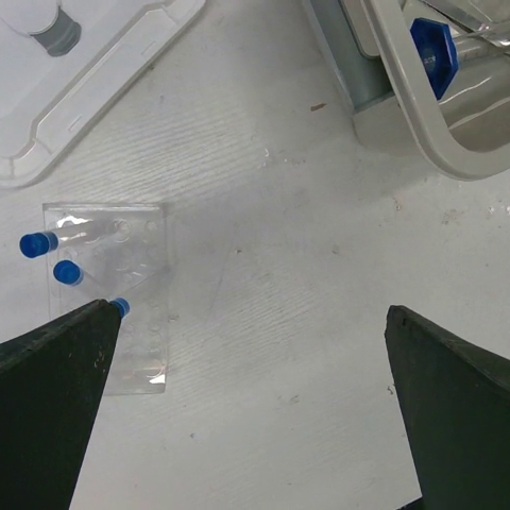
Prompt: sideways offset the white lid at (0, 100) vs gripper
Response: Left: 0.177m

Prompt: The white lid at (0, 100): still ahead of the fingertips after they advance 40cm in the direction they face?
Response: No

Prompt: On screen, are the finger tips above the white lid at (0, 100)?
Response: No

